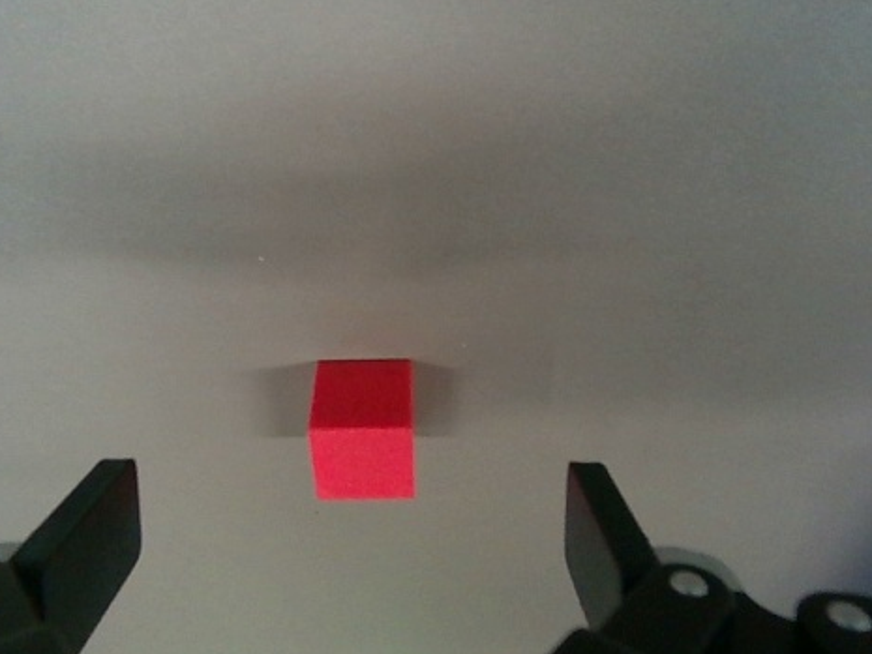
| forward reach from the fingertips to the red cube at (362, 407) (cm) | 7.8 |
